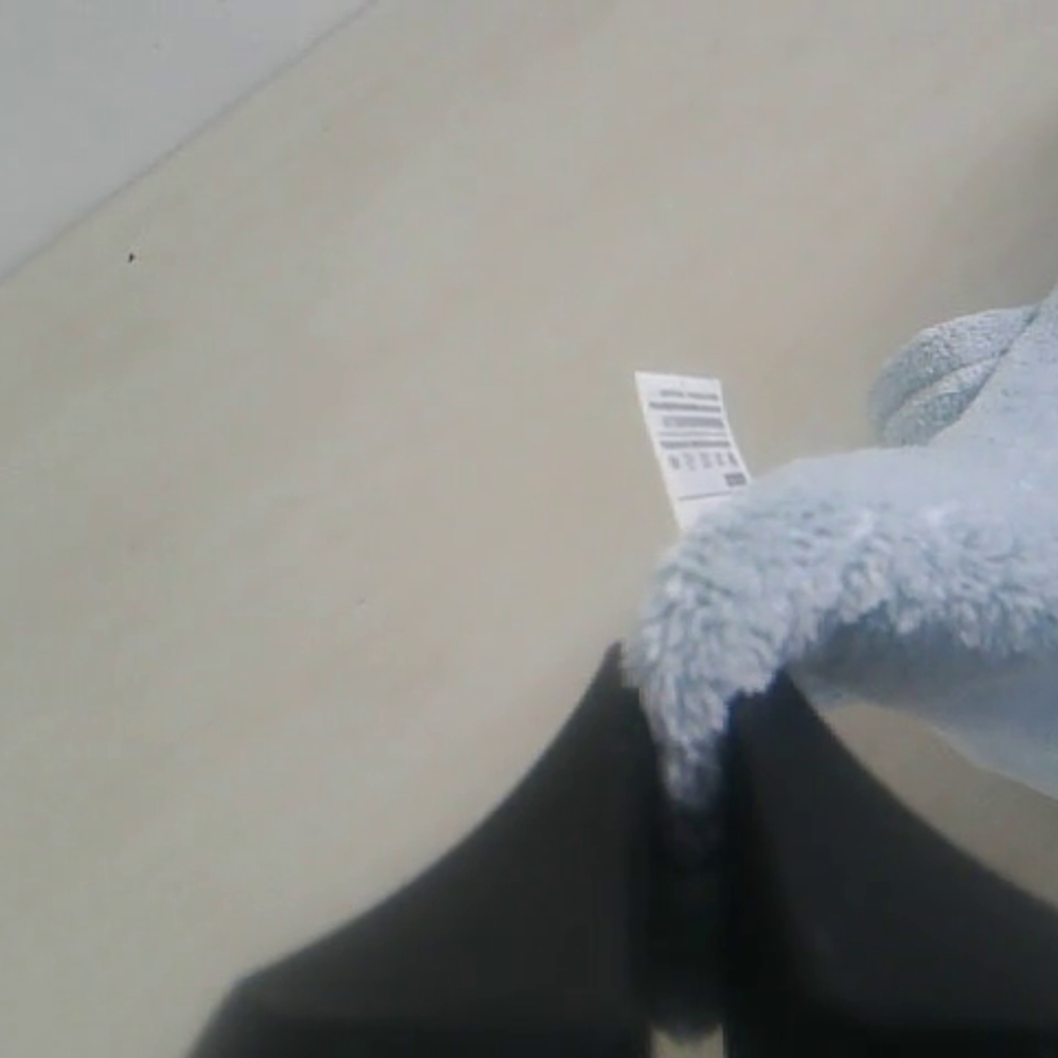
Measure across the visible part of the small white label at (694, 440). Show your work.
Real size ~ 2.9 cm
Edge pixels: (654, 453), (730, 429)
Apparent size = sqrt((730 - 654)**2 + (453 - 429)**2) = 80 px
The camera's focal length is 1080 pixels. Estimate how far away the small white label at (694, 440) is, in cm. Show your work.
Depth = focal length * real size / apparent size = 1080 * 2.9 / 80 = 39.1 cm
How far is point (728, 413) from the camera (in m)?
0.398
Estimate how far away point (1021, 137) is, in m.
0.402
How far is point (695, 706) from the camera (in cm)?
10.2
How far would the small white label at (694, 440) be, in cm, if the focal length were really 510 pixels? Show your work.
Depth = focal length * real size / apparent size = 510 * 2.9 / 80 = 18.5 cm
